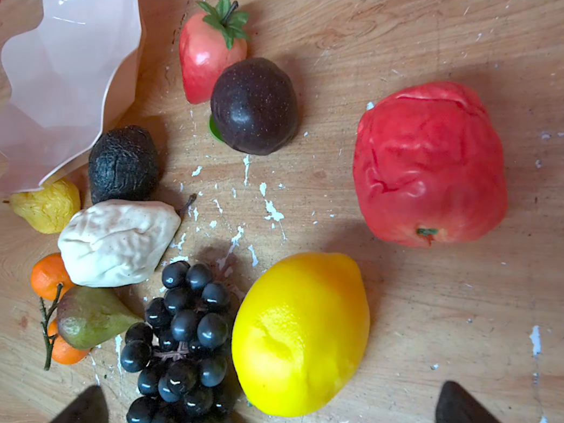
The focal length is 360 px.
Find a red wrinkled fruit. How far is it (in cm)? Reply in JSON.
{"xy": [427, 154], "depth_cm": 15.2}
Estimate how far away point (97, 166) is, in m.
0.30
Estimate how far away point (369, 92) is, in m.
0.25
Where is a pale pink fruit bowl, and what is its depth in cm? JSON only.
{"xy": [70, 63], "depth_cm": 46.6}
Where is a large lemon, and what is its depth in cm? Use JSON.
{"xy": [304, 320], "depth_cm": 17.6}
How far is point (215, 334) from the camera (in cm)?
21.7
